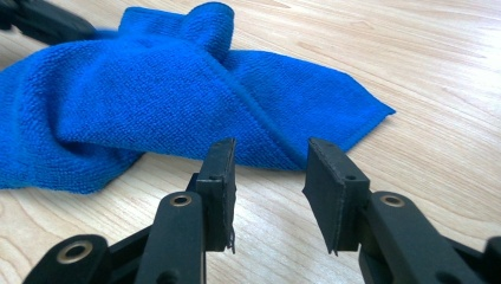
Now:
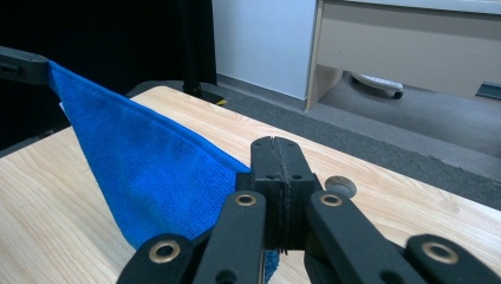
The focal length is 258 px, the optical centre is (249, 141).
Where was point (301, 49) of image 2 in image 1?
out of view
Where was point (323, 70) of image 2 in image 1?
out of view
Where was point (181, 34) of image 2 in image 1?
out of view
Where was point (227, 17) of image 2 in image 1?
out of view
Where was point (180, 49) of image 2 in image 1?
out of view
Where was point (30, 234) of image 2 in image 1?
out of view
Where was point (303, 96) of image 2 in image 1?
out of view
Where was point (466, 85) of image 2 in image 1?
out of view
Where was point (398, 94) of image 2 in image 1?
out of view
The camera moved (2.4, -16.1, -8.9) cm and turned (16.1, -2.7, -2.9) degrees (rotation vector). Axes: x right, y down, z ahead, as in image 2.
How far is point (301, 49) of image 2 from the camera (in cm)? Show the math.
Match in image 1: out of view, so can't triangulate
Depth ≈ 148.6 cm
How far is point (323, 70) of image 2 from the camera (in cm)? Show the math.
Match in image 1: out of view, so can't triangulate
Depth ≈ 164.2 cm
